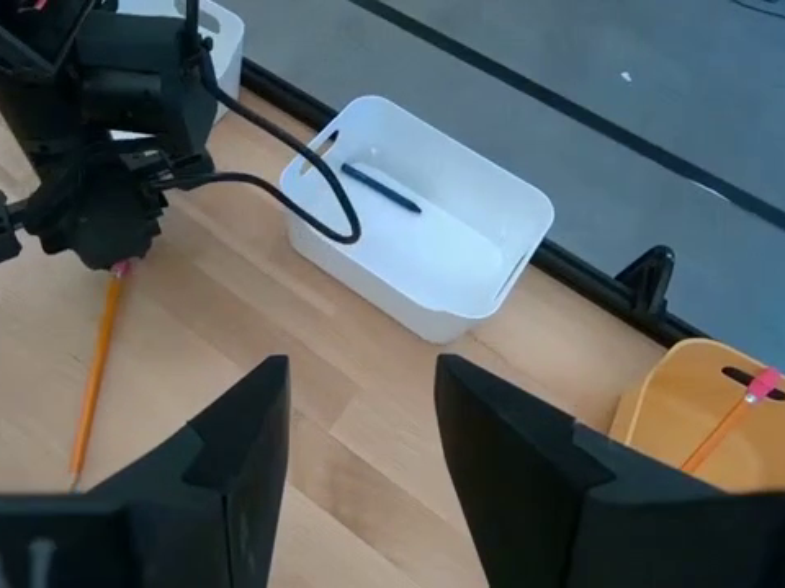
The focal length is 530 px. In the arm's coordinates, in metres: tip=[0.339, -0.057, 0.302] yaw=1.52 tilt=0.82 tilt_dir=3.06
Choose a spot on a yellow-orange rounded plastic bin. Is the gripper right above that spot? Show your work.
Yellow-orange rounded plastic bin: at (725, 407)
Going straight down, the gripper lands at: (318, 507)
Offset right in the picture ≈ 0.324 m
Offset up in the picture ≈ 0.072 m
Picture right, in the arm's axes = (cos(yaw), sin(yaw)) = (cos(1.52), sin(1.52)) = (0.051, 0.999)
Picture up, in the arm's axes = (-sin(yaw), cos(yaw)) = (-0.999, 0.051)
Move = offset right × picture right + offset up × picture up = 0.324 × (0.051, 0.999) + 0.072 × (-0.999, 0.051) = (-0.055, 0.327) m
Goal = tip + move = (0.339, -0.057) + (-0.055, 0.327) = (0.284, 0.270) m
Length of the move = √((-0.055)² + 0.327²) = 0.332 m
Lined up (within 0.02 m)? 0.332 ≥ 0.02, so no
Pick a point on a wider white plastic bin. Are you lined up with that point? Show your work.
Wider white plastic bin: at (429, 221)
Going straight down, the gripper lands at: (318, 507)
Offset right in the picture ≈ 0.106 m
Offset up in the picture ≈ 0.253 m
Picture right, in the arm's axes = (cos(yaw), sin(yaw)) = (cos(1.52), sin(1.52)) = (0.051, 0.999)
Picture up, in the arm's axes = (-sin(yaw), cos(yaw)) = (-0.999, 0.051)
Move = offset right × picture right + offset up × picture up = 0.106 × (0.051, 0.999) + 0.253 × (-0.999, 0.051) = (-0.247, 0.119) m
Goal = tip + move = (0.339, -0.057) + (-0.247, 0.119) = (0.092, 0.062) m
Length of the move = √((-0.247)² + 0.119²) = 0.274 m
Lined up (within 0.02 m)? 0.274 ≥ 0.02, so no
